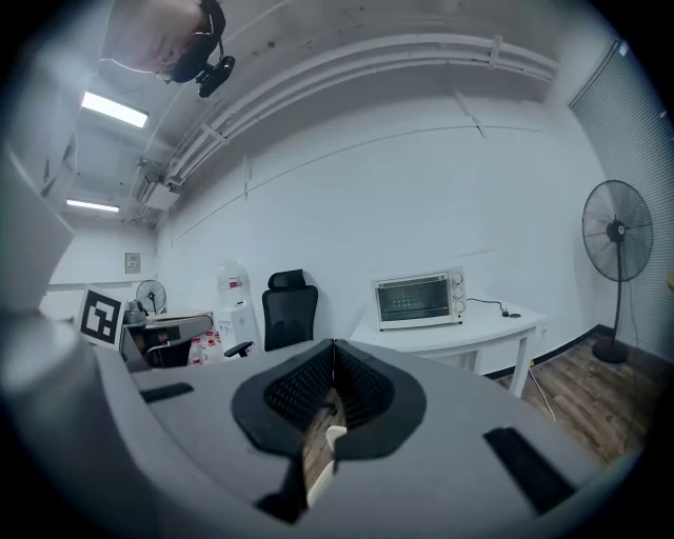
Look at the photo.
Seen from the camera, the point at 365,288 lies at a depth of 116.3 centimetres.
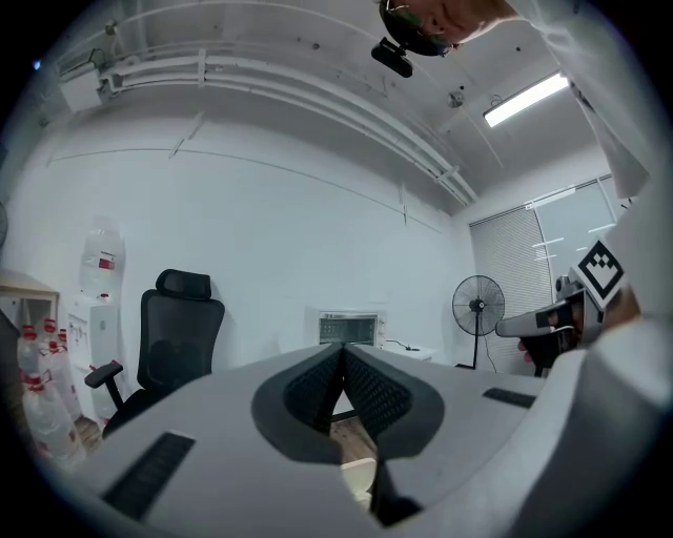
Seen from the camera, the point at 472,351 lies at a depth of 178.9 centimetres.
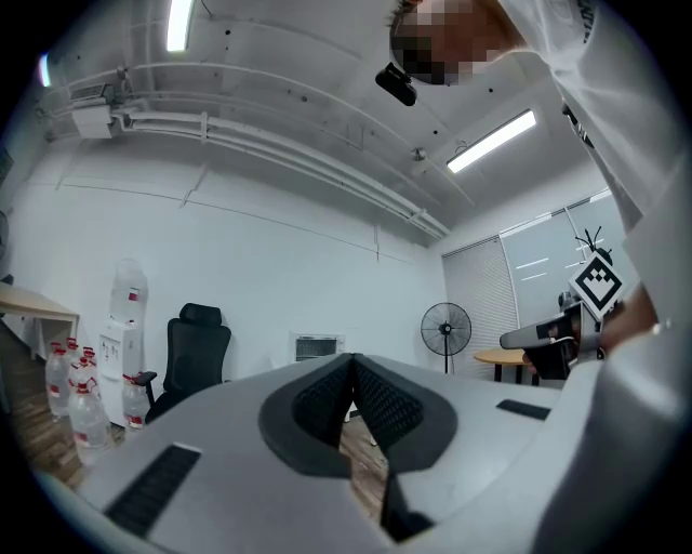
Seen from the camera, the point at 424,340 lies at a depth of 210.5 centimetres.
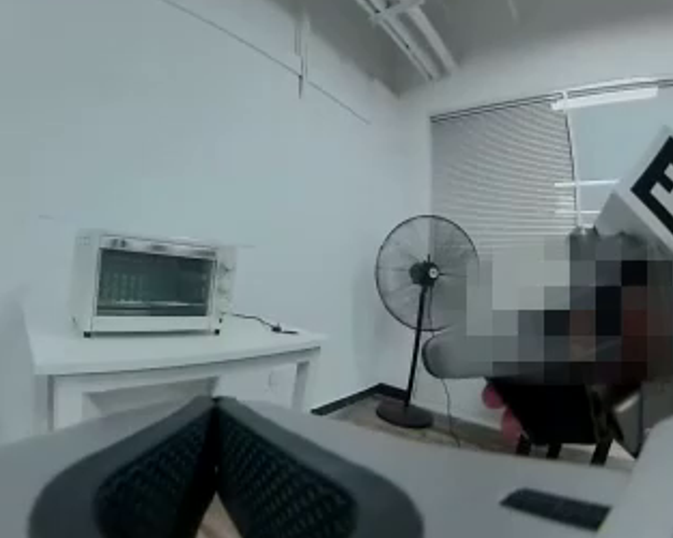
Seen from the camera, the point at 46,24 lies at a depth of 62.7 centimetres.
